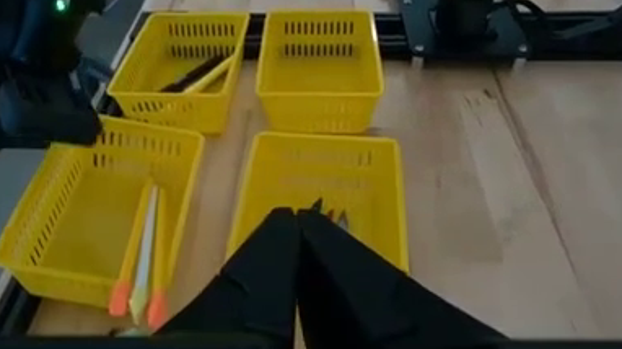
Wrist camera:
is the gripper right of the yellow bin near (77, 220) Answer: Yep
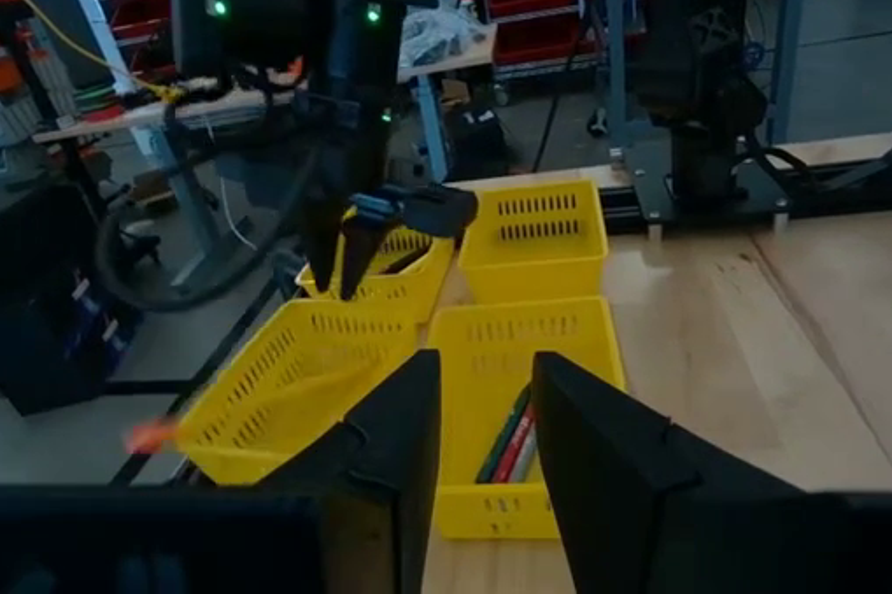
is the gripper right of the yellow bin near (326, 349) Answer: Yep
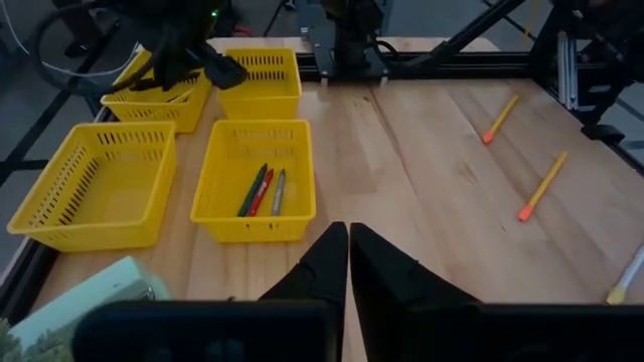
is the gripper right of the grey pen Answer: Yep
